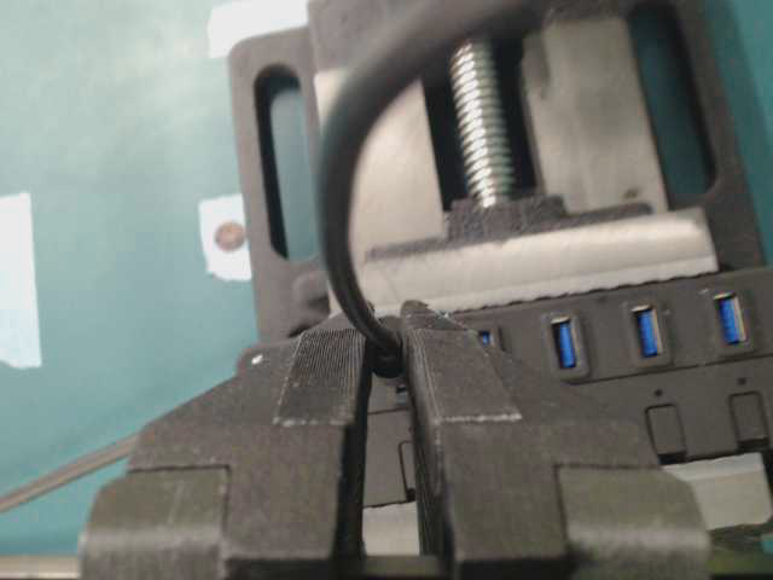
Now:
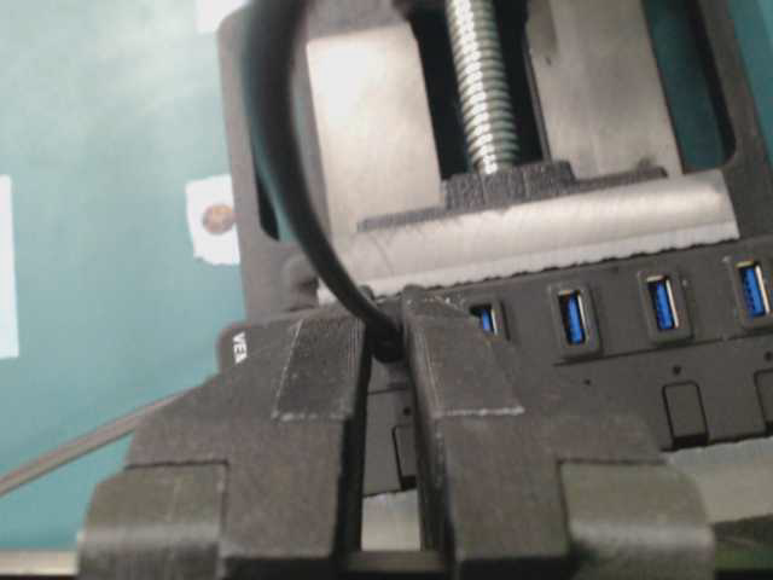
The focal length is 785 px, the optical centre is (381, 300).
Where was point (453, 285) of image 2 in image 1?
[454, 313]
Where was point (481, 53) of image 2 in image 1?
[480, 91]
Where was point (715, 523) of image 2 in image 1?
hidden
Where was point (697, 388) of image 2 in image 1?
[677, 410]
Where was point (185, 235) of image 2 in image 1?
[198, 252]
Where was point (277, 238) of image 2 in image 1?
[286, 257]
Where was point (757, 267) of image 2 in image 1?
[735, 299]
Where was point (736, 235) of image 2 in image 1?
[714, 268]
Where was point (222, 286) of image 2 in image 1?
[234, 303]
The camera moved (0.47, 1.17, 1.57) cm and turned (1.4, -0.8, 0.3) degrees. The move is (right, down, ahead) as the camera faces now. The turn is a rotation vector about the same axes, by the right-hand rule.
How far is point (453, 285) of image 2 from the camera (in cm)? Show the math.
Match in image 1: (454, 313)
Lens distortion: small
With the camera's turn undone = (454, 313) rotated by (-1.4, 0.8, -0.3) degrees = (465, 332)
Disparity in y = 332 − 285 = 47 px
Pixels from centre = 332 − 300 = 32 px
Depth = (focal length × move down − pixels from centre × move ahead) / disparity = (785 × 1.17 − 32 × 1.57) / 47 = (918.45 − 50.24) / 47 = 868.21 / 47 = 18.5 cm
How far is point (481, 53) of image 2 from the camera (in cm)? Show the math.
Match in image 1: (480, 91)
Lens distortion: small
With the camera's turn undone = (480, 91) rotated by (-1.4, 0.8, -0.3) degrees = (489, 111)
Disparity in y = 111 − 53 = 58 px
Pixels from centre = 111 − 300 = -189 px
Depth = (focal length × move down − pixels from centre × move ahead) / disparity = (785 × 1.17 − (-189) × 1.57) / 58 = (918.45 − (-296.73)) / 58 = 1215.18 / 58 = 21.0 cm
